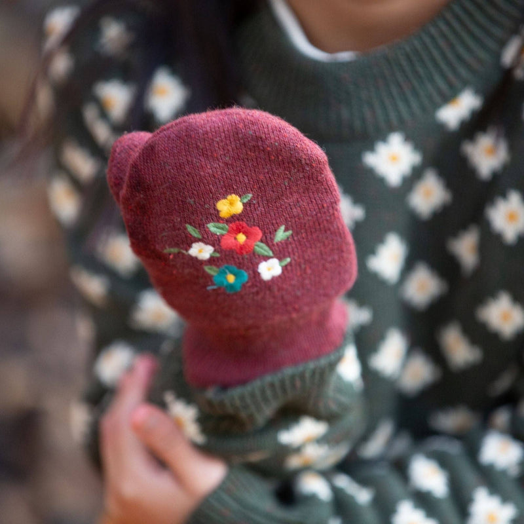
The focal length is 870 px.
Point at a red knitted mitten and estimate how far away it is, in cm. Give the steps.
Position in the image: (237, 238)
Edge pixels: (180, 118), (296, 362)
Apparent size = √((296 − 180)² + (362 − 118)²) = 270 px
Physical size ≈ 13.6 cm
Depth = focal length × physical size ÷ apparent size = 870 × 13.6 ÷ 270 = 43.8 cm
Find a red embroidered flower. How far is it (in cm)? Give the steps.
Position in the image: (241, 238)
Edge pixels: (220, 242), (261, 234)
Apparent size = √((261 − 220)² + (242 − 234)²) = 42 px
Physical size ≈ 2.1 cm
Depth = focal length × physical size ÷ apparent size = 870 × 2.1 ÷ 42 = 43.5 cm
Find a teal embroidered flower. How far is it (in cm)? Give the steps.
Position in the image: (230, 278)
Edge pixels: (213, 277), (247, 280)
Apparent size = √((247 − 213)² + (280 − 277)²) = 34 px
Physical size ≈ 1.8 cm
Depth = focal length × physical size ÷ apparent size = 870 × 1.8 ÷ 34 = 46.1 cm
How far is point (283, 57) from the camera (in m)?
0.601
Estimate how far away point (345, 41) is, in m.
0.597
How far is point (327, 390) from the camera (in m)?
0.521
